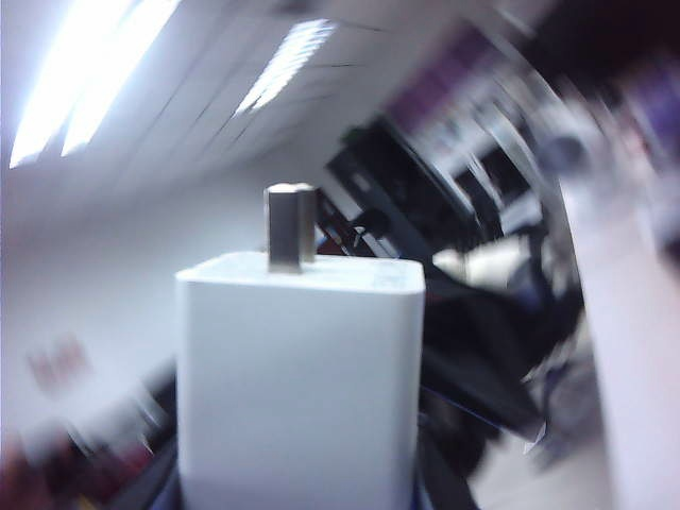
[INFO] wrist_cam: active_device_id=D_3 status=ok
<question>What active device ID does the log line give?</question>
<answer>The active device ID is D_3.</answer>
<question>Please give distance of the surface at [58, 236] from the white charger near [301, 383]. Use feet. Roughly is fine. Return JSON.</question>
<answer>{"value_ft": 13}</answer>
<question>I need to know which is nearer the camera, the surface at [426, 34] or the white charger near [301, 383]. Return JSON.</question>
<answer>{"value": "white charger near [301, 383]"}</answer>
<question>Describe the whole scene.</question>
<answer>A white, block-shaped plug with metal prongs pointing up fills the lower middle of the view. Behind it is a tilted, blurry indoor room with bright ceiling lights, pale walls, dark shapes that look like furniture or equipment, and a long pale surface on the right.</answer>
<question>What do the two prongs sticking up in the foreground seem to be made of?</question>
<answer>Metal</answer>
<question>How far into the scene is the surface at [103, 126], counting from the camera in feet? Roughly is fine. Return JSON.</question>
<answer>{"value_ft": 10}</answer>
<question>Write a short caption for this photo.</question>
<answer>White plug in a blurry, tilted room</answer>
